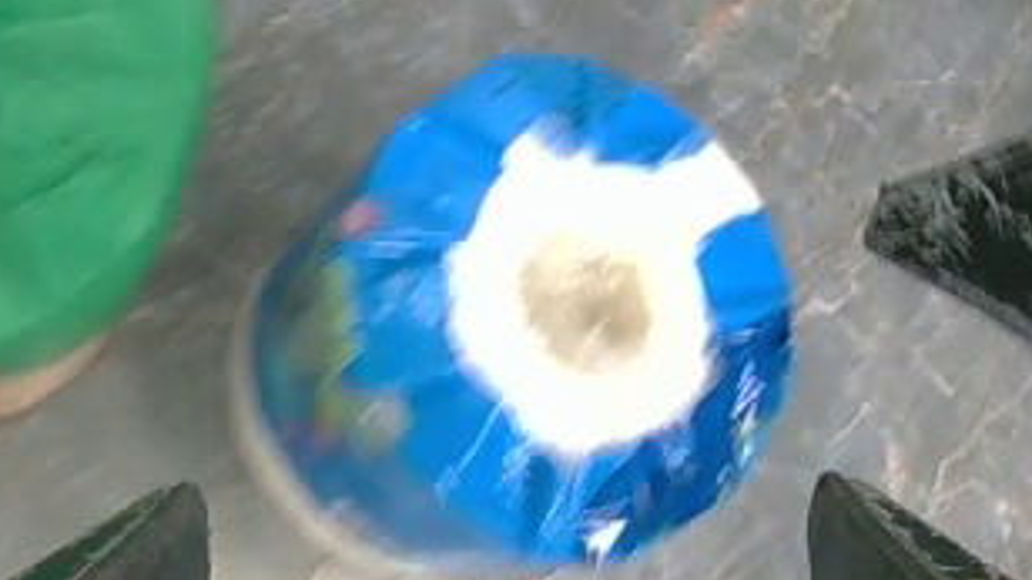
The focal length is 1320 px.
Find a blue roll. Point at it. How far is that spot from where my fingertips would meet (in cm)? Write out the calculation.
Where the fingertips would meet: pixel (507, 518), depth ≈ 14.9 cm
Blue roll: pixel (514, 357), depth ≈ 27.2 cm
Forward = object depth − fingertip depth = 27.2 − 14.9 = 12.3 cm
Right of the fingertips ≈ 0.0 cm
Down from the fingertips ≈ -1.8 cm
Total distance = √(forward² + right² + down²) = √(12.3² + 0.0² + (-1.8)²) = 12.4 cm
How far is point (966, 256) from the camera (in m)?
0.229
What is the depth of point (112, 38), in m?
0.230
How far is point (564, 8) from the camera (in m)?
0.422
